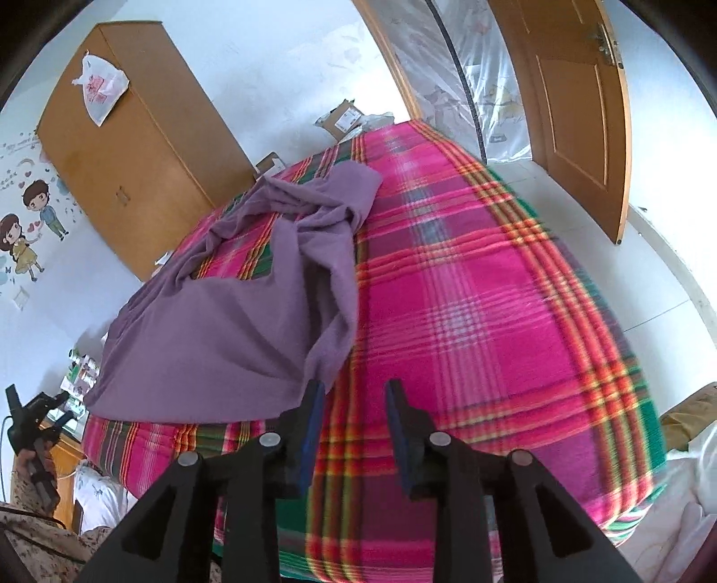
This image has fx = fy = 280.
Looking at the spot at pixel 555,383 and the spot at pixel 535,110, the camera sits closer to the spot at pixel 555,383.
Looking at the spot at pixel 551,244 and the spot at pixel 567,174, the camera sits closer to the spot at pixel 551,244.
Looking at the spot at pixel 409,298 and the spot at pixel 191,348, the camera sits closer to the spot at pixel 409,298.
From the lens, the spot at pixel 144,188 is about 91.0 cm away.
